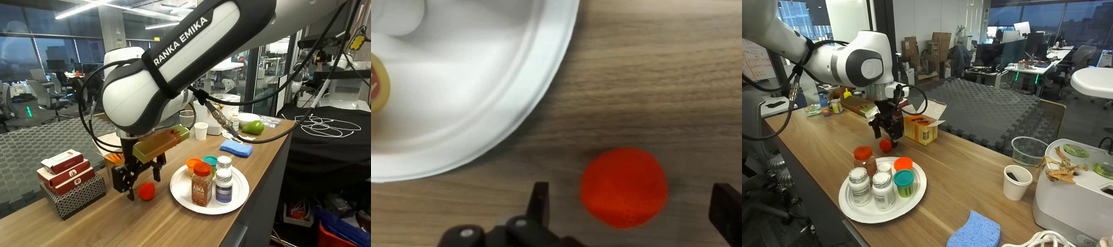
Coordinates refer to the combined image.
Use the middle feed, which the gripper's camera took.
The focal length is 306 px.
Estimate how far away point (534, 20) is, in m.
0.145
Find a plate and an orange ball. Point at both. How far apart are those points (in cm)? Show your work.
Plate: pixel (472, 79), depth: about 16.6 cm
Orange ball: pixel (624, 186), depth: about 14.3 cm
Offset across the image: about 9.7 cm
Depth offset = 16.6 - 14.3 = 2.3 cm
Straight-line distance = sqrt(offset across the image^2 + depth offset^2) = sqrt(9.7^2 + 2.3^2) = 10.0 cm
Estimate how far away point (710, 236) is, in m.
0.200
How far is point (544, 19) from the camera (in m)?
0.142
